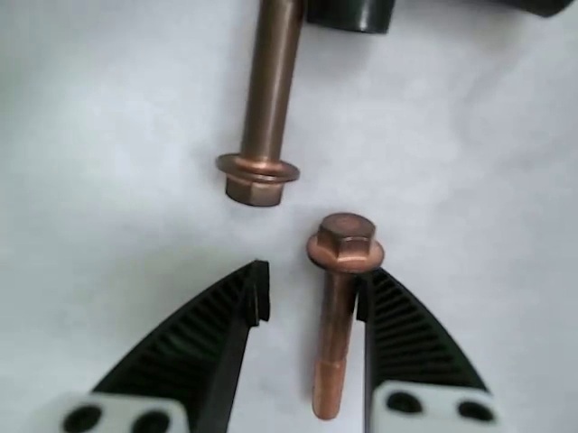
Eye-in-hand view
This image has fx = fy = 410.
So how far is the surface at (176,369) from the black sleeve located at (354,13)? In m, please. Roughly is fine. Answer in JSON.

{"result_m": 0.09}

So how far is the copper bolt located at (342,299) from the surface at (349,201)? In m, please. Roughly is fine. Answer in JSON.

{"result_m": 0.03}

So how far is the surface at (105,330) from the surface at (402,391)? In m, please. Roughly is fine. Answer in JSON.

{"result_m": 0.10}

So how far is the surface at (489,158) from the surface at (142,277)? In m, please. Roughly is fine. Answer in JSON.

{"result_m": 0.11}

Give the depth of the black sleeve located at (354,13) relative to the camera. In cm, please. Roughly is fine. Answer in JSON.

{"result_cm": 9}

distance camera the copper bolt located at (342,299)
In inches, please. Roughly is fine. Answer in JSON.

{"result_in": 5}

